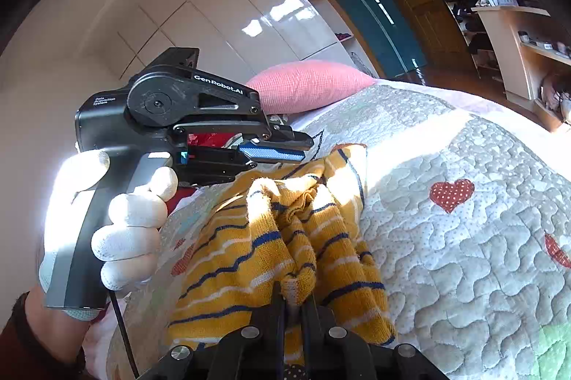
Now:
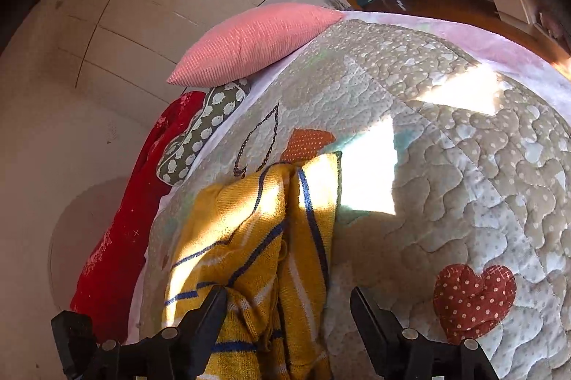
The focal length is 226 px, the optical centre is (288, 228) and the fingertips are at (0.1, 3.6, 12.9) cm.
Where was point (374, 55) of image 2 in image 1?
[396, 105]
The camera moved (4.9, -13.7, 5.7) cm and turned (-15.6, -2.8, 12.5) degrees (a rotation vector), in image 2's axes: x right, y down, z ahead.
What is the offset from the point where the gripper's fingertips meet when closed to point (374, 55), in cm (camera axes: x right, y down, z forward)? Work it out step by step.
Same point in image 1: (396, 105)
Lens distortion: too large to triangulate
Depth ~ 18.0 cm
Right of the camera ~ 9.4 cm
Down from the camera ~ -19.1 cm
Offset = (right, down, depth) - fingertips = (9.4, -19.1, 18.0) - (0.1, 3.6, 12.9) = (9.3, -22.7, 5.1) cm
Between the fingers? no
